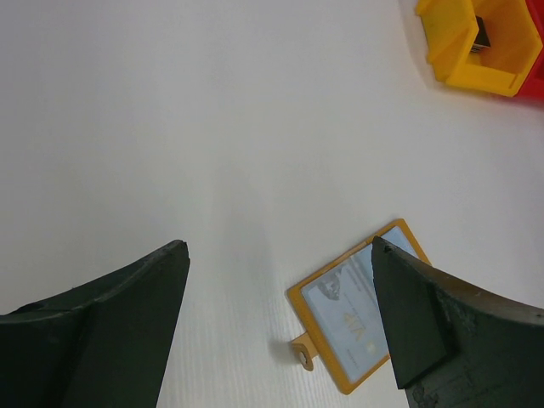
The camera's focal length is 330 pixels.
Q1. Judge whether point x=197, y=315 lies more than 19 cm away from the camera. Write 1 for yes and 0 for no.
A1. 1

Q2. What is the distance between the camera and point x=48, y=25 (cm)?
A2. 30.9 cm.

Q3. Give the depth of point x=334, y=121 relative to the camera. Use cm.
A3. 38.0 cm.

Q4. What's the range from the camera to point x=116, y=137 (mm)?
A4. 296 mm.

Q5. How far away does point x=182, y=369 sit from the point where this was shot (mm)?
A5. 256 mm.

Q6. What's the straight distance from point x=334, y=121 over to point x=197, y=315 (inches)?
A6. 9.9 in.

